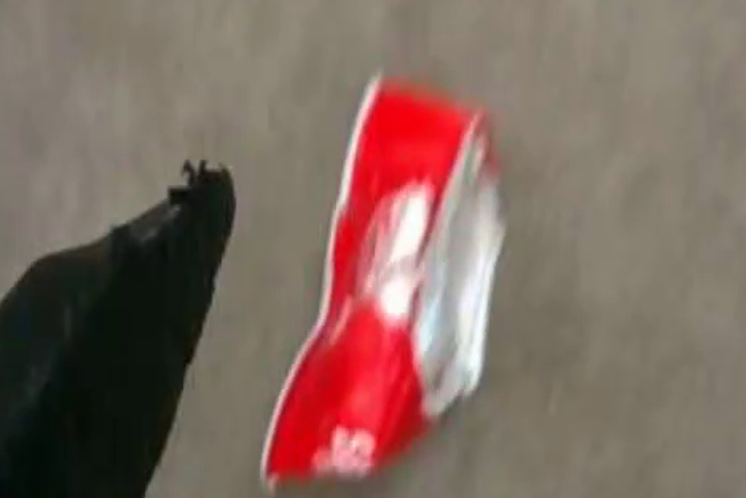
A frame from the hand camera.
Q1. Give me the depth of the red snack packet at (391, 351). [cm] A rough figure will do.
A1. 34 centimeters or so.

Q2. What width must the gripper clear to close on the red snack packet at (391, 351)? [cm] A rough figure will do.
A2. 8 centimeters, roughly.

